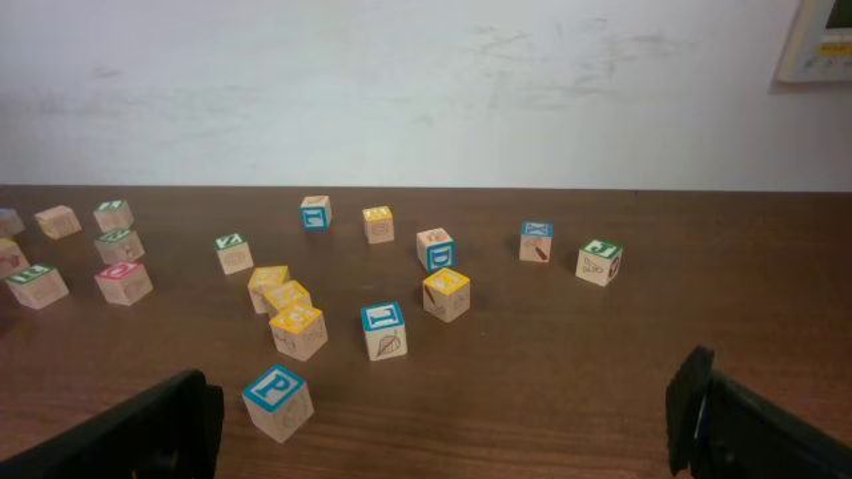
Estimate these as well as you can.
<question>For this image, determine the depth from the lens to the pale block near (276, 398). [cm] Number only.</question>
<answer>27.0</answer>
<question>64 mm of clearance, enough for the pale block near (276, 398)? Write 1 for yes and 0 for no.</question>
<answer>1</answer>
